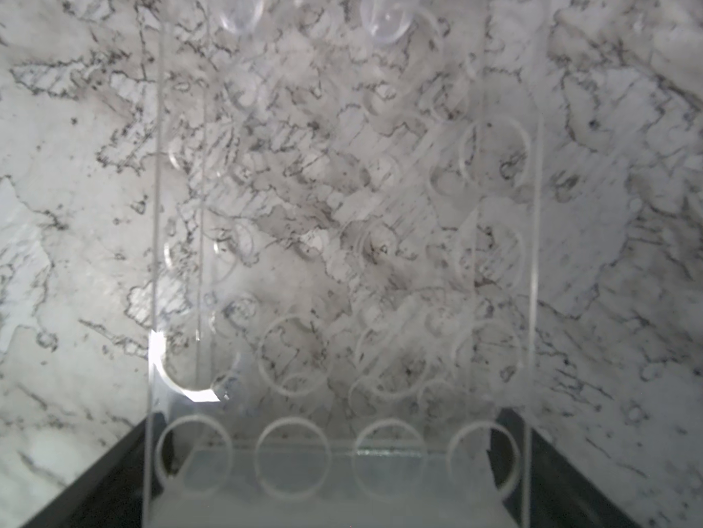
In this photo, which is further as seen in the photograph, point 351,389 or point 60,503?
point 351,389

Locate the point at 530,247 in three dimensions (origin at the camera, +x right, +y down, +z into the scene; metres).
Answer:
(0.052, -0.005, 0.105)

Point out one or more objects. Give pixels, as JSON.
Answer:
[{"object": "clear rack", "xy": [343, 261]}]

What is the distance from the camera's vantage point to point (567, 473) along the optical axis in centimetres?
7.6

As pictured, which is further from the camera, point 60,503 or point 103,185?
point 103,185

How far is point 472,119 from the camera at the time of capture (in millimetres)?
100

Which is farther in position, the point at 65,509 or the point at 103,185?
the point at 103,185

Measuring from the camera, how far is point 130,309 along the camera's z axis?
0.310 feet

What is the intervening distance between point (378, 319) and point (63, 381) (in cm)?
9.2

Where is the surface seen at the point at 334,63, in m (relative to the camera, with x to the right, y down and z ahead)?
(-0.005, -0.054, 0.094)

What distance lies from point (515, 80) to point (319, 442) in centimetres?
11.4

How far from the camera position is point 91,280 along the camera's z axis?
0.093m

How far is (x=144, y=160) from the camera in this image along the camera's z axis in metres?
0.091

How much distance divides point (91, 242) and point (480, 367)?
117 millimetres

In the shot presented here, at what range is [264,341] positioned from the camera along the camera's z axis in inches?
3.90

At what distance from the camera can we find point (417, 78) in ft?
0.319

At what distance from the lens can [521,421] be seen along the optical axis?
9.1 centimetres

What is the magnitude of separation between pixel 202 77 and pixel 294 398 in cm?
9.0
